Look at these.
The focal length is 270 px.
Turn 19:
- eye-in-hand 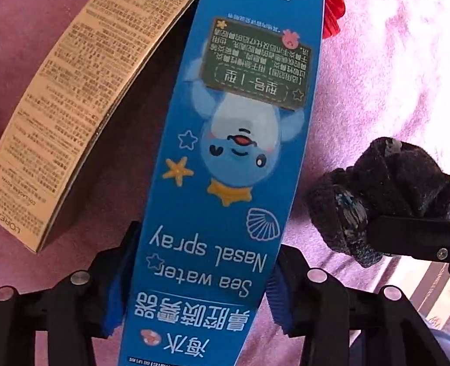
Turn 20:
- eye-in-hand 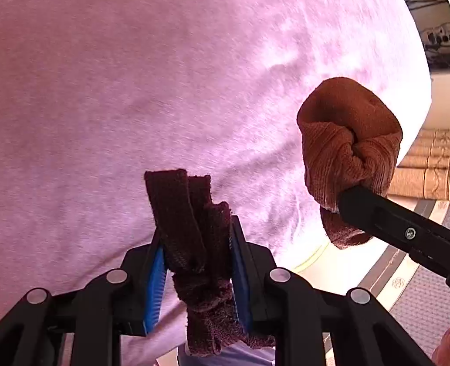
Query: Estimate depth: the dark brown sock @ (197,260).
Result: 94 millimetres
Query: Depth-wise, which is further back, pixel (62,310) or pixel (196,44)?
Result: pixel (196,44)
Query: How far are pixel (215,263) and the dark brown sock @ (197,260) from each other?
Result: 8 millimetres
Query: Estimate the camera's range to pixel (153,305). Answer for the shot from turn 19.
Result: 80 millimetres
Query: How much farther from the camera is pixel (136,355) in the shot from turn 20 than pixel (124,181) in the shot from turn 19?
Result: 28 millimetres
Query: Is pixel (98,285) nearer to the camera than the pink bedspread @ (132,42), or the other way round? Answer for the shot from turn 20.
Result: pixel (98,285)
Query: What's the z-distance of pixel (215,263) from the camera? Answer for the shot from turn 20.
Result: 98 millimetres
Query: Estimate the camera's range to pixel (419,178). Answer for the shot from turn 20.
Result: 804 millimetres
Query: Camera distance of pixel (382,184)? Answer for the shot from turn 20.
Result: 95 millimetres
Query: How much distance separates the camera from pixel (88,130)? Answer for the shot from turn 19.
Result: 83 millimetres
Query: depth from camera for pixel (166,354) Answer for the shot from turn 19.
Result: 84 millimetres
